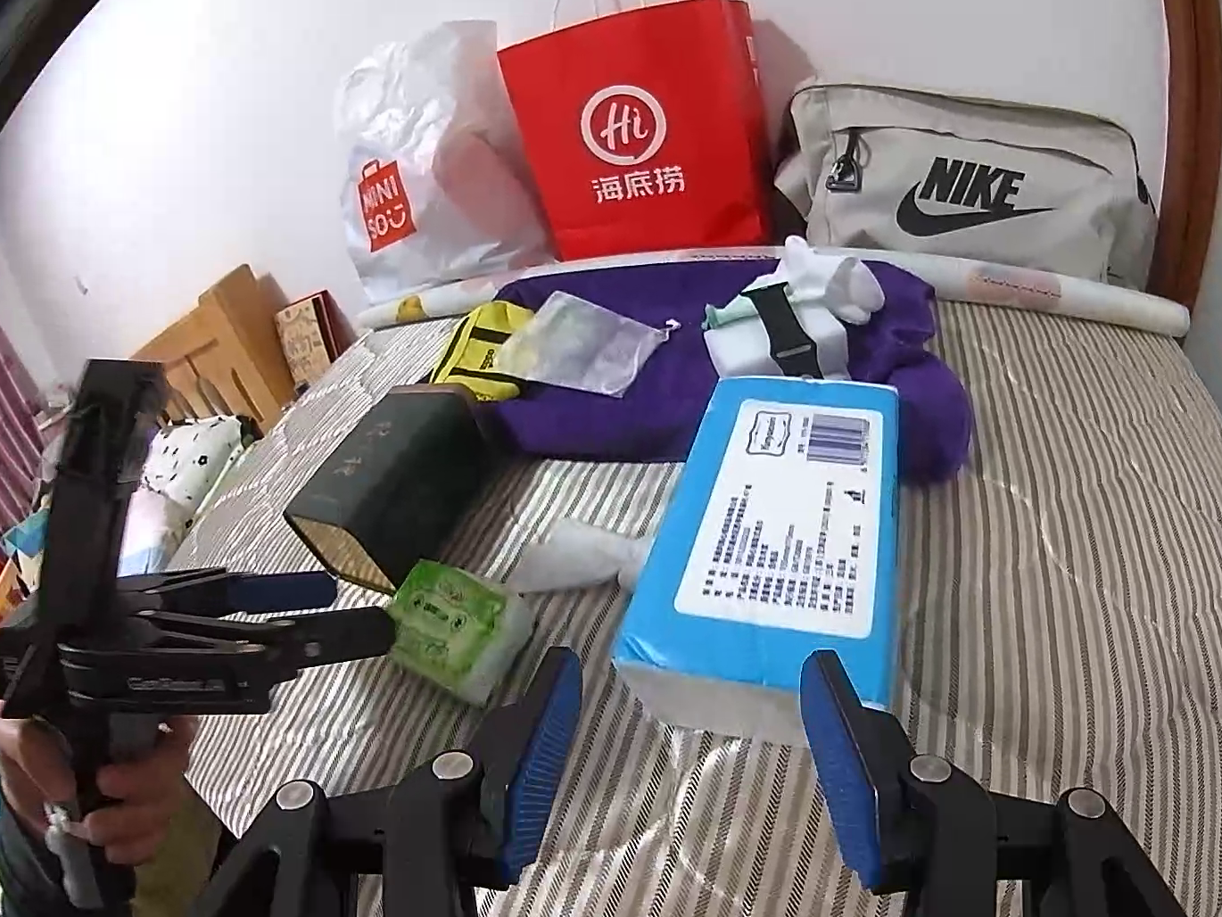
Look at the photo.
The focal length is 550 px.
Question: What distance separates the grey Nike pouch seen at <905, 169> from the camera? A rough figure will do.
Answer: Approx. 0.37m

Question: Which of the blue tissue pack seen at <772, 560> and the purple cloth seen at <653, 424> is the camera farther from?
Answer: The purple cloth

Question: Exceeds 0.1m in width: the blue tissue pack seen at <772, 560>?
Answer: No

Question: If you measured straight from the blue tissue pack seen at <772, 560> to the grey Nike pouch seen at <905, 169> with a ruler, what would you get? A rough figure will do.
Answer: Approx. 0.39m

